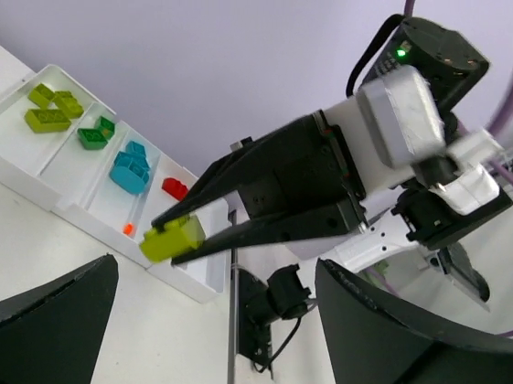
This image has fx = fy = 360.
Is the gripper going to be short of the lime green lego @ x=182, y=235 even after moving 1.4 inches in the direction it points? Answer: yep
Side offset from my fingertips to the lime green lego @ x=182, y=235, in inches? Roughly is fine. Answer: 1 to the left
